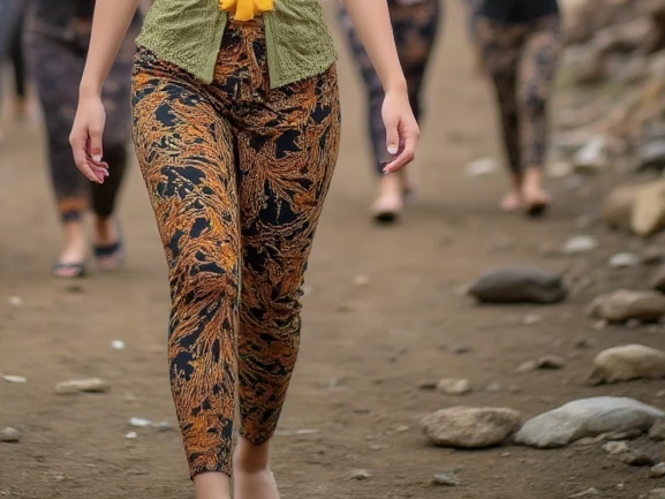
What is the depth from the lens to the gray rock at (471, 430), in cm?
569.1
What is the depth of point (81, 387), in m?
6.266
